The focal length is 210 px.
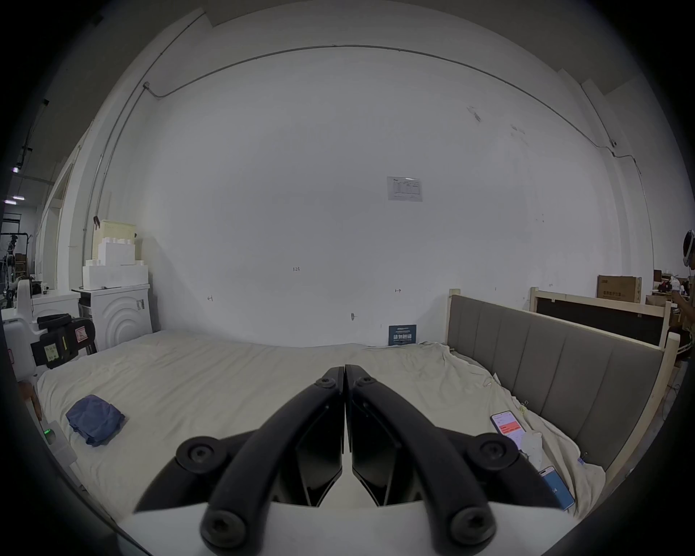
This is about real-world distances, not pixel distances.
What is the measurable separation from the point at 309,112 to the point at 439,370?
5.867 feet

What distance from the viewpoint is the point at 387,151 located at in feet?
3.86

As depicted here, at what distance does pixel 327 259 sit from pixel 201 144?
4.823 feet

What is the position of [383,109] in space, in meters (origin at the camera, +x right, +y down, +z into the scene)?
(0.260, -1.235, 1.161)

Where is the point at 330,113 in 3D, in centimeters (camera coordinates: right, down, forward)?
(-12.4, -118.3, 116.3)

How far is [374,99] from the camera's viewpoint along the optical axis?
115.7 centimetres

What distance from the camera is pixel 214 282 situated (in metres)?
1.21

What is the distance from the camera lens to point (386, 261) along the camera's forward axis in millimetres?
1204

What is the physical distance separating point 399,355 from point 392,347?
0.12 meters

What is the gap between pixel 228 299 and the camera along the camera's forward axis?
121.6 centimetres

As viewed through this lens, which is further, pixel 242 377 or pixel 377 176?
pixel 377 176

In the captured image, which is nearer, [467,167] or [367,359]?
[367,359]

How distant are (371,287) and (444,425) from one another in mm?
856

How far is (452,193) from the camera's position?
3.891ft

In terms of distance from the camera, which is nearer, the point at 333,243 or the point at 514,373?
the point at 514,373

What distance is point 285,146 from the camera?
1.18 m

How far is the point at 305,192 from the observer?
3.902 ft

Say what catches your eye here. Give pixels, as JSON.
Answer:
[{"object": "blue shirt", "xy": [94, 418]}]
